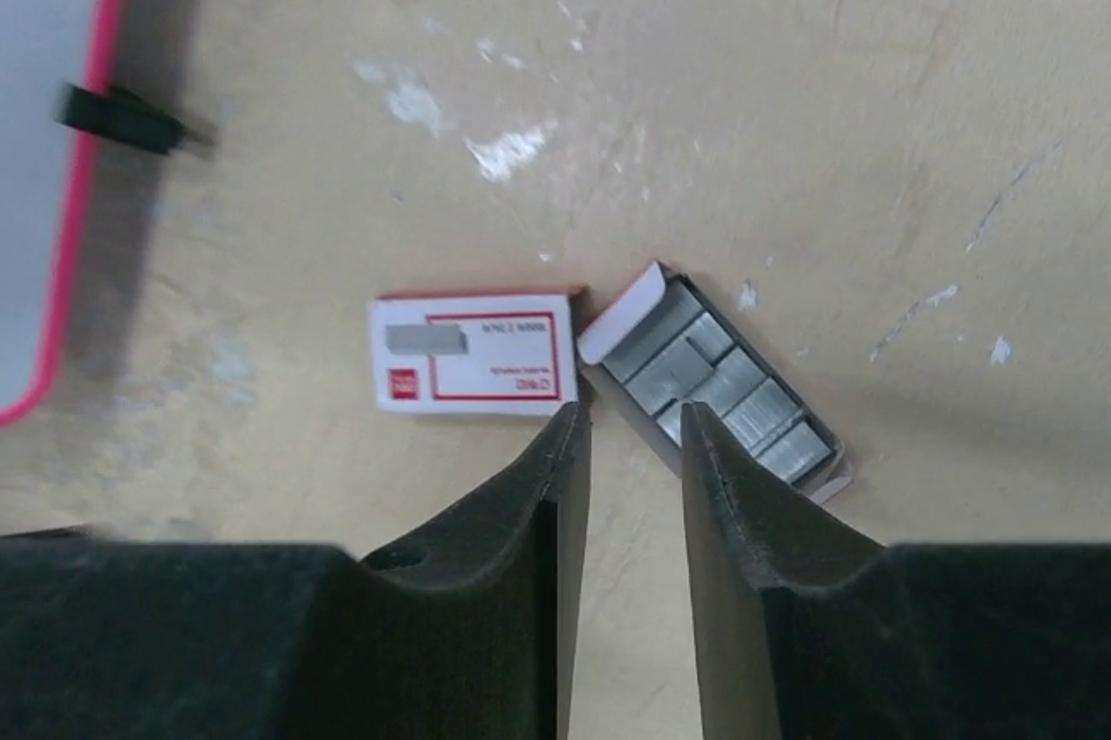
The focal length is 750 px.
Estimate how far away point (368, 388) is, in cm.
25.7
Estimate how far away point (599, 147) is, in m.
0.223
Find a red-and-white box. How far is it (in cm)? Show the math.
Pixel: (476, 346)
Edges: (473, 291), (476, 413)
Size in the image = √((476 - 473)² + (413 - 291)²) = 122 px
True size ≈ 3.7 cm
Depth = focal length × true size / size in the image = 750 × 3.7 / 122 = 22.7 cm
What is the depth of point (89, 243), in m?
0.279
